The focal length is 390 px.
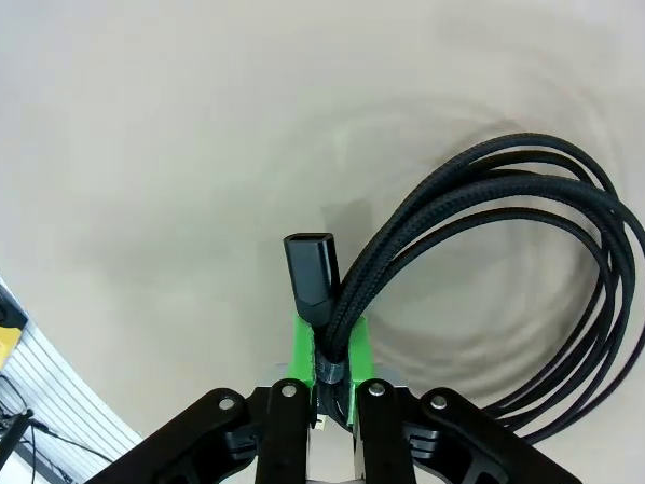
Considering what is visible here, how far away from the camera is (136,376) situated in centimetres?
21.0

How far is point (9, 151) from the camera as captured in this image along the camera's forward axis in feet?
0.517

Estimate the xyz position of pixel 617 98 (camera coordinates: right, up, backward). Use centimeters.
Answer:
(13.0, 6.4, -13.0)

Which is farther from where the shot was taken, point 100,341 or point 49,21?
point 100,341

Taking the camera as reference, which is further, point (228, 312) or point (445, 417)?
point (228, 312)

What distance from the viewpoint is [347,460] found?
0.226m

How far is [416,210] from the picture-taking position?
130 mm

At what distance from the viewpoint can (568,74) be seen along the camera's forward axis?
0.130 meters

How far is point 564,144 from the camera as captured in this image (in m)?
0.126

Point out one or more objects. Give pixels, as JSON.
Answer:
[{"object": "coiled cable", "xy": [531, 275]}]

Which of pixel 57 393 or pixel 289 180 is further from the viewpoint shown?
pixel 57 393

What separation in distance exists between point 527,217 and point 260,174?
0.354ft

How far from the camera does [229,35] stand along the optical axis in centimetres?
13.5

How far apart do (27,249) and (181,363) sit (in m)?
0.114

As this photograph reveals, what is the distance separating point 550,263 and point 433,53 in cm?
10.8

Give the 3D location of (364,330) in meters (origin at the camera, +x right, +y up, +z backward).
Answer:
(0.016, -0.033, -0.144)

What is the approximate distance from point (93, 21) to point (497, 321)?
0.235 meters

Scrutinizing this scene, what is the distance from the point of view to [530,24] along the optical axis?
0.124 metres
